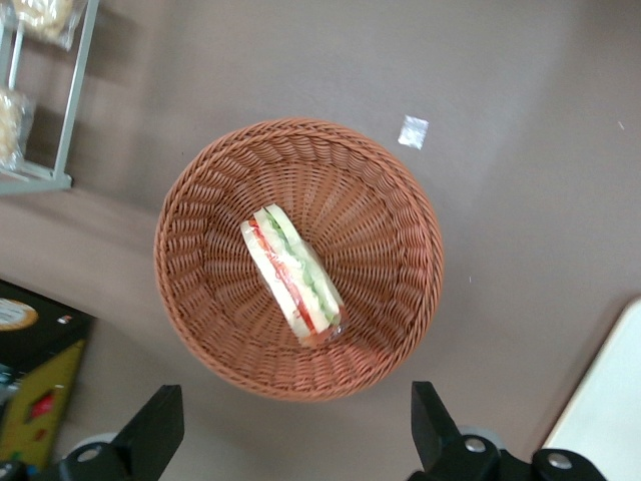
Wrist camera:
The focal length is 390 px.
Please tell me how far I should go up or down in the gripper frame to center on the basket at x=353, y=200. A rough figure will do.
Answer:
Up by 6cm.
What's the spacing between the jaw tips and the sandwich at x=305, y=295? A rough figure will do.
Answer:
18cm.
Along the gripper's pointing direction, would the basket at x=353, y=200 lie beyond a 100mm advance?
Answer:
Yes.
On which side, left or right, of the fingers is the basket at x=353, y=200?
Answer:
Right.
